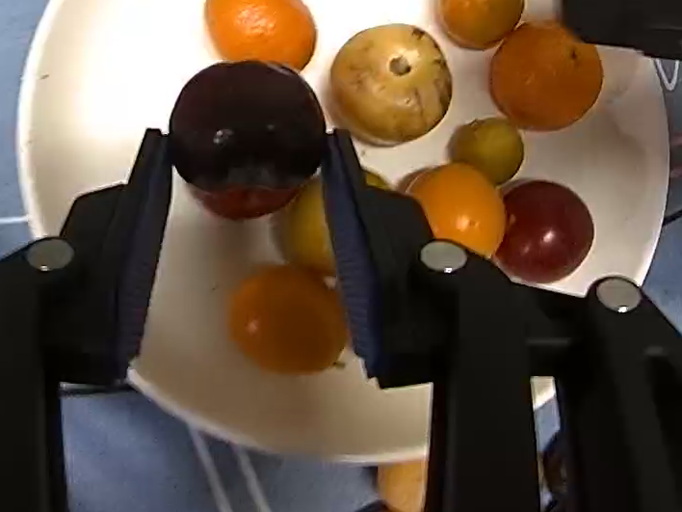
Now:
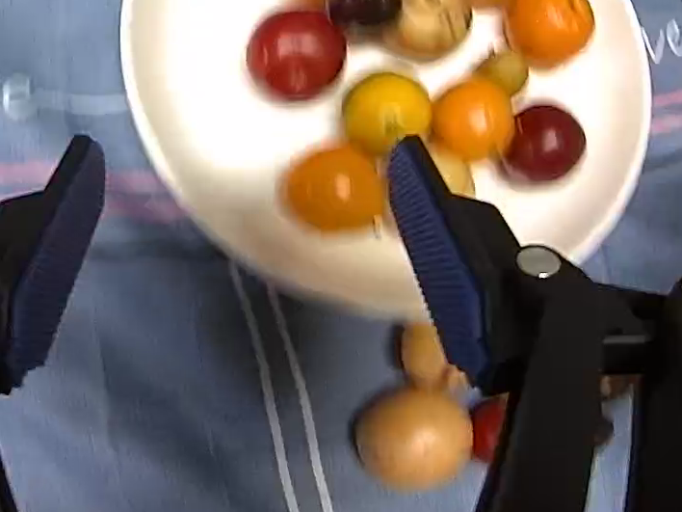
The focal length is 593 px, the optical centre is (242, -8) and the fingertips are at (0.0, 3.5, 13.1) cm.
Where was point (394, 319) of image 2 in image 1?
[368, 462]
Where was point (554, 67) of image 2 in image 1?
[553, 130]
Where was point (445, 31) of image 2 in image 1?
[415, 109]
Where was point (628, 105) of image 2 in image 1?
[643, 166]
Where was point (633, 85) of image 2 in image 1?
[648, 140]
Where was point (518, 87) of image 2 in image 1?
[510, 167]
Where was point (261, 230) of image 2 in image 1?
[207, 374]
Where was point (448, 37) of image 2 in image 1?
[419, 115]
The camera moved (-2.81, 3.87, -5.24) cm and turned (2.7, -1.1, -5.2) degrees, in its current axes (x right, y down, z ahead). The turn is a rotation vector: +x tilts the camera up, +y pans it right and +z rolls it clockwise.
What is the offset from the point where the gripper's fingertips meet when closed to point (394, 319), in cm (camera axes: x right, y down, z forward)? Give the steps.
Match in image 1: (368, 462)
Lens distortion: too large to triangulate
Estimated depth ≈ 21.1 cm
Right of the camera ≈ 6.2 cm
Down from the camera ≈ 13.4 cm
Offset = (right, down, depth) − fingertips = (6.2, 13.4, 21.1) − (0.0, 3.5, 13.1) = (6.2, 9.9, 8.0) cm
Would the fingertips close on that exact spot? no
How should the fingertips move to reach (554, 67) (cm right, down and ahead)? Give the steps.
Match in image 1: (553, 130)
Lens distortion: too large to triangulate
Estimated depth ≈ 25.7 cm
Right of the camera ≈ 15.1 cm
Down from the camera ≈ 3.6 cm
Offset = (right, down, depth) − fingertips = (15.1, 3.6, 25.7) − (0.0, 3.5, 13.1) = (15.1, 0.1, 12.6) cm
Would the fingertips close on that exact spot? no
